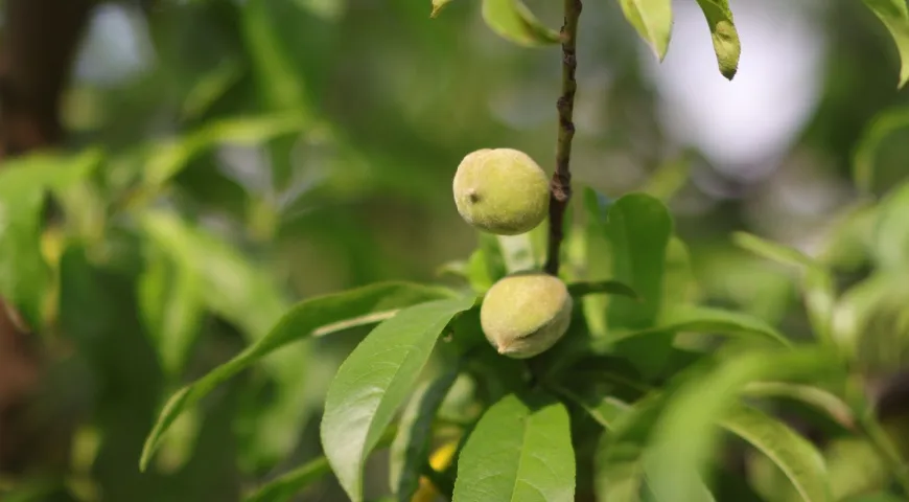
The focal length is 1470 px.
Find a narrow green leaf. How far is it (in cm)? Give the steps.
Position in the image: (288, 335)
Edge pixels: (142, 452), (439, 289)
Size in the image = √((439 - 142)² + (452 - 289)²) = 339 px
Real size ≈ 10.5 cm
Depth = focal length · real size / size in the image = 1470 · 10.5 / 339 = 45.5 cm
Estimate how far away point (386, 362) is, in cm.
40.9
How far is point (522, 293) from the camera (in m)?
0.429
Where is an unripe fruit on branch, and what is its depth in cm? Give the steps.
Position in the image: (502, 191)
Edge pixels: (455, 174), (548, 208)
Size in the image = √((548 - 455)² + (208 - 174)²) = 99 px
Real size ≈ 2.9 cm
Depth = focal length · real size / size in the image = 1470 · 2.9 / 99 = 43.1 cm
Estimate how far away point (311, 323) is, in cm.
45.8
